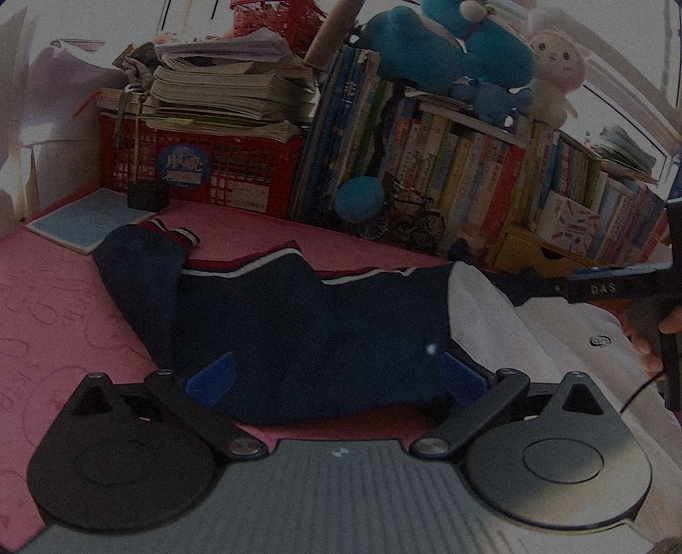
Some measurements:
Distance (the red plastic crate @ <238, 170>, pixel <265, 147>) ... 55 millimeters
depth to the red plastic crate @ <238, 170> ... 435 millimeters
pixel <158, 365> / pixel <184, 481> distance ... 175 millimeters
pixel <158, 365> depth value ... 188 millimeters
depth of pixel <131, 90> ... 356 millimeters
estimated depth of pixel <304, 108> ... 407 millimeters
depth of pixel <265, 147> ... 415 millimeters
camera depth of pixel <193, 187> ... 448 millimeters
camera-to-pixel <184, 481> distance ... 44 millimeters
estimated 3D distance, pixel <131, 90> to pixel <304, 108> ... 286 millimeters
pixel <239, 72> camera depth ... 321 millimeters
